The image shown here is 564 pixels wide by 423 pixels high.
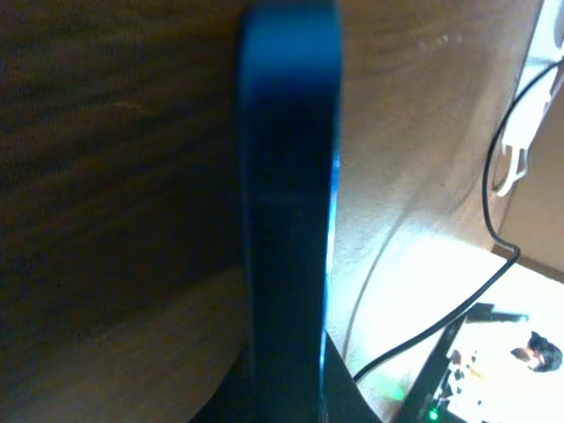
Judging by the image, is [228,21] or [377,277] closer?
[228,21]

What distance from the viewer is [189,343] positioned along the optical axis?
107 millimetres

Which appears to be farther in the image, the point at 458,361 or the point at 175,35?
the point at 458,361

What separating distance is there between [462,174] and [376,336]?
15.5cm

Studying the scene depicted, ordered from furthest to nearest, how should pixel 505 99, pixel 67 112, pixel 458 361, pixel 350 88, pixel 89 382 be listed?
pixel 458 361, pixel 505 99, pixel 350 88, pixel 89 382, pixel 67 112

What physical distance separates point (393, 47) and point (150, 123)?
0.11 meters

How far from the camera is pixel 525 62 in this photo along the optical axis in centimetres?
37.1

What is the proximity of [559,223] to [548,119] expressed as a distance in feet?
0.75

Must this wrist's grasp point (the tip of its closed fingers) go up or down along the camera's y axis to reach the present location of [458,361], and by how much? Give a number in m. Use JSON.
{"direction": "down", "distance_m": 0.203}

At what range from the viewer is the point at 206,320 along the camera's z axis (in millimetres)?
109

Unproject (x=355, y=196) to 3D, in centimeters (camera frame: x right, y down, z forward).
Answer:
(3.2, -0.6, 16.3)

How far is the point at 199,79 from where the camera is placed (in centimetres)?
8.0

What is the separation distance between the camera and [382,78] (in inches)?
5.81

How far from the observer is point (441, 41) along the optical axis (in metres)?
0.18

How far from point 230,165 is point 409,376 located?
443 millimetres

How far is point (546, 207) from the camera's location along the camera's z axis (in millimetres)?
795

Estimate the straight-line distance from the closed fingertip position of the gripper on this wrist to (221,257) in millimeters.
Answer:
30

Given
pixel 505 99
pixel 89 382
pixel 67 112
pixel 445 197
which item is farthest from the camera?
pixel 505 99

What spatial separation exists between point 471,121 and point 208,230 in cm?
25.5

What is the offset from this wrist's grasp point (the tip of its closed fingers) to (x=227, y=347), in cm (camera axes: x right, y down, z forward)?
(-2.1, 0.9, 2.7)

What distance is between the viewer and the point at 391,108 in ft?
0.54

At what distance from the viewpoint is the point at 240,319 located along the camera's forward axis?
0.12m

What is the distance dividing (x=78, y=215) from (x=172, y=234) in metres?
0.02

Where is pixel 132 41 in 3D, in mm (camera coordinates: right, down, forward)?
(-26, -29, 67)

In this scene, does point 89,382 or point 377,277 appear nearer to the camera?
point 89,382

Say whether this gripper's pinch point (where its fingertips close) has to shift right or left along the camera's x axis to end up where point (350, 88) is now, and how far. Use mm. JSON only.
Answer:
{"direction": "right", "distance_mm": 21}

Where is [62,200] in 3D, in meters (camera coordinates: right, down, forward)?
(-0.037, -0.002, 0.067)
